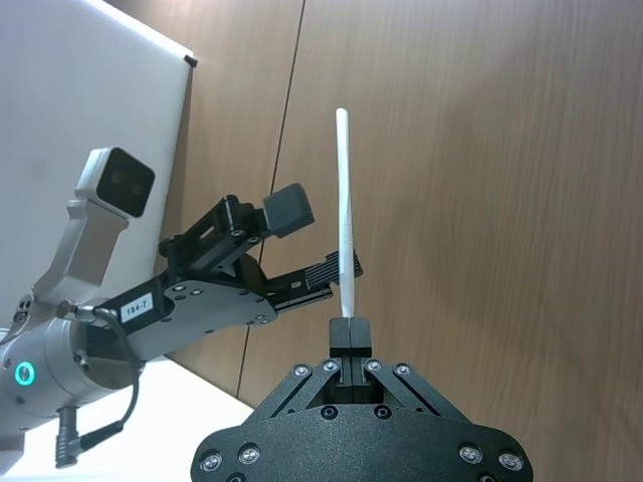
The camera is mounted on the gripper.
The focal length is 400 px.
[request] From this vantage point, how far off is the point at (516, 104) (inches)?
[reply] 18 inches
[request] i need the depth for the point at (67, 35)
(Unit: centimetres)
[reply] 75 centimetres
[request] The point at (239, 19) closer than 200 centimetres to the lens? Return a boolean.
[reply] True
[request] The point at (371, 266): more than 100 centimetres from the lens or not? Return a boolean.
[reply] False
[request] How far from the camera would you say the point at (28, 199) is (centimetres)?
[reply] 75 centimetres
